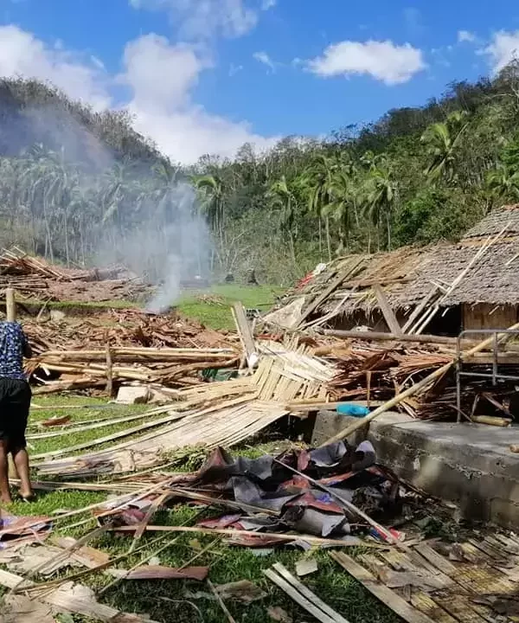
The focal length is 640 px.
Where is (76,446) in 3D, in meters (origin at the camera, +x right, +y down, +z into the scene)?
(-2.13, 1.58, 7.41)

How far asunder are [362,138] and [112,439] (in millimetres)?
56622

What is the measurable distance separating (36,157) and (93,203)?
1360 centimetres

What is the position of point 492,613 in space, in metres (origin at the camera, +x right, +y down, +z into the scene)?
(1.31, 1.70, 3.56)

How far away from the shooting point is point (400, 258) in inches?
659

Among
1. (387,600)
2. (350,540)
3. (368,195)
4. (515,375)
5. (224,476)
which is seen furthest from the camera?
(368,195)

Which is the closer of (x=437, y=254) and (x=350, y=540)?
(x=350, y=540)

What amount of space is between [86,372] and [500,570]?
30.4 feet

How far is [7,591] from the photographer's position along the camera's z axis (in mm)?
3770

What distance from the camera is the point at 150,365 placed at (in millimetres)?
11992

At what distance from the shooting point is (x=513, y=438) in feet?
18.4

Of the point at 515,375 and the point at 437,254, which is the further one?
the point at 437,254

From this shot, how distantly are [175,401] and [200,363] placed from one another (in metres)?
1.67

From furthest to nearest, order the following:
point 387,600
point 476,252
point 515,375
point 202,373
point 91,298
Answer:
1. point 91,298
2. point 476,252
3. point 202,373
4. point 515,375
5. point 387,600

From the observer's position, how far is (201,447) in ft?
22.4

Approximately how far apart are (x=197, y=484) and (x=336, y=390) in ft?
10.0

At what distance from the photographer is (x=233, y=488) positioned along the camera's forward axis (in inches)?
201

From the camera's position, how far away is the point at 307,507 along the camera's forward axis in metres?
4.71

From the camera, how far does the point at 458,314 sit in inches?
561

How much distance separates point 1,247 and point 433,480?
48.3m

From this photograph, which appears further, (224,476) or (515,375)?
(515,375)

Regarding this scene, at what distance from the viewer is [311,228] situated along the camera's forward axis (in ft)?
168

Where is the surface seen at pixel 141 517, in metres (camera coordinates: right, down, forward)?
(-0.90, 1.56, 4.83)
